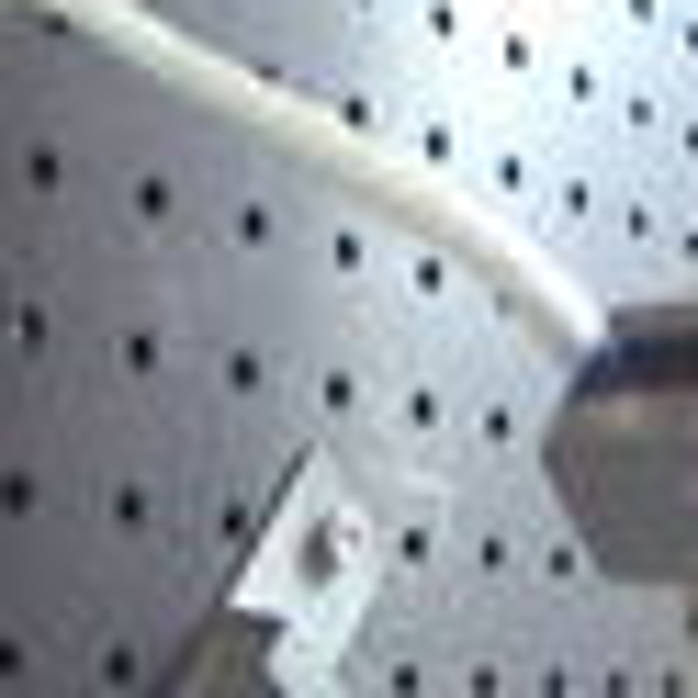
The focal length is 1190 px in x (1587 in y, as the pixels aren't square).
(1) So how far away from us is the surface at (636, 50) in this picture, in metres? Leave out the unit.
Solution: 0.335
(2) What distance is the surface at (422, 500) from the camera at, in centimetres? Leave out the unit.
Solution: 28.3
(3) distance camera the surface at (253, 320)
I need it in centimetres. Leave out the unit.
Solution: 25.8
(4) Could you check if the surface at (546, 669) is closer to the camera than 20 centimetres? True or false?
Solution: false
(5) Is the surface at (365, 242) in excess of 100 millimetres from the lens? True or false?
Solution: true
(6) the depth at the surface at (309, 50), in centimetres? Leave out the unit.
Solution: 27.0
